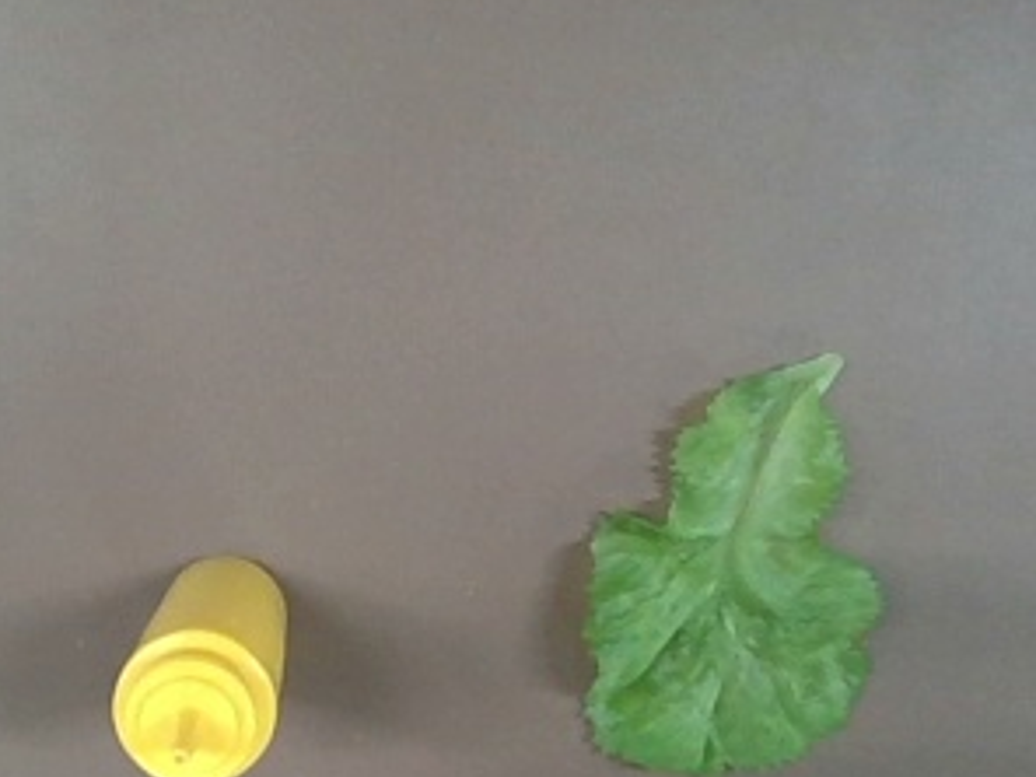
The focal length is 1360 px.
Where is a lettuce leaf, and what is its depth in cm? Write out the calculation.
Pixel: (729, 624)
Edge pixels: (695, 426), (752, 768)
Size in pixels = √((752 − 695)² + (768 − 426)²) = 347 px
Physical size ≈ 13.8 cm
Distance = focal length × physical size / size in pixels = 1360 × 13.8 / 347 = 54.1 cm
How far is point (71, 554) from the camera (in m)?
0.530
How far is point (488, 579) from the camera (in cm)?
53.0
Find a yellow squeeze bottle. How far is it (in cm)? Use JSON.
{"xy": [194, 694], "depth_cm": 38.2}
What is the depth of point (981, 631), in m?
0.530
